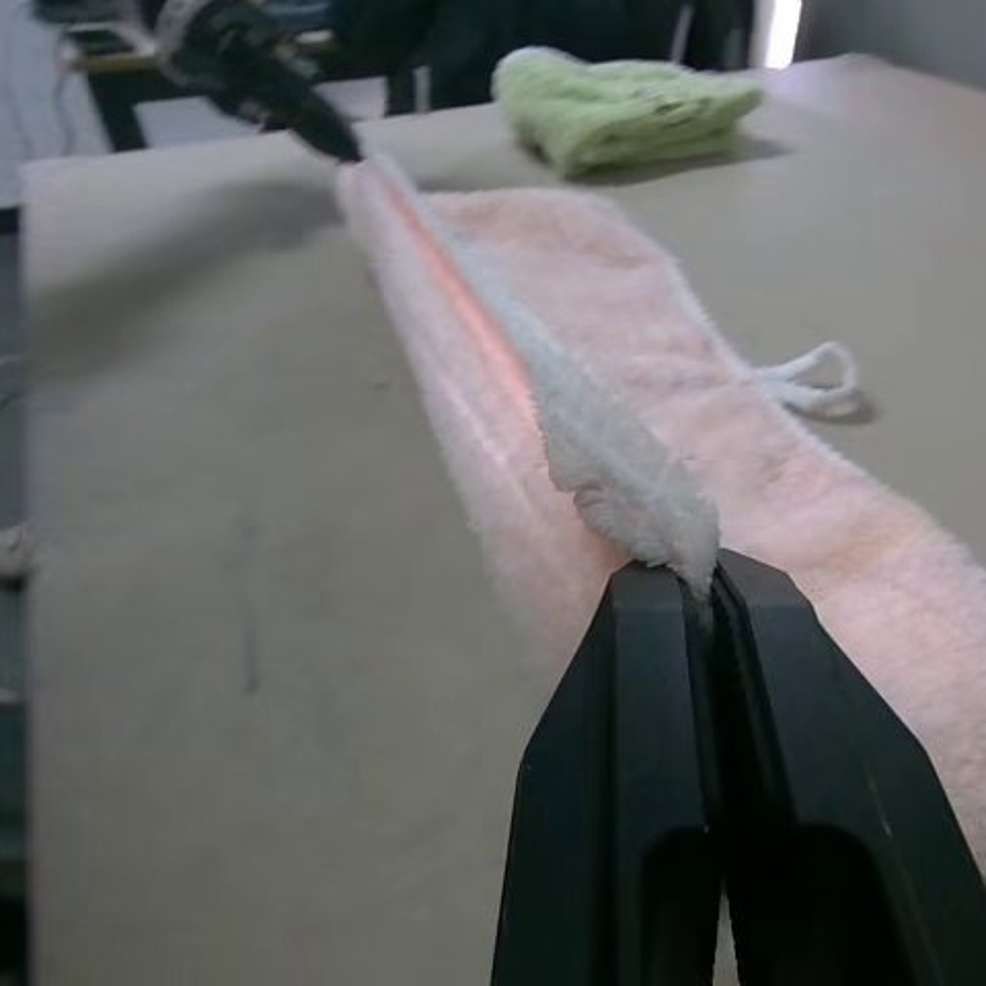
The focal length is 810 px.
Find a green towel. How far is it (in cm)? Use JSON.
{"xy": [607, 114], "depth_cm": 53.7}
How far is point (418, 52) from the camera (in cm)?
89.4
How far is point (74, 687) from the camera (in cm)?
21.7
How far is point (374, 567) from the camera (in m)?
0.250
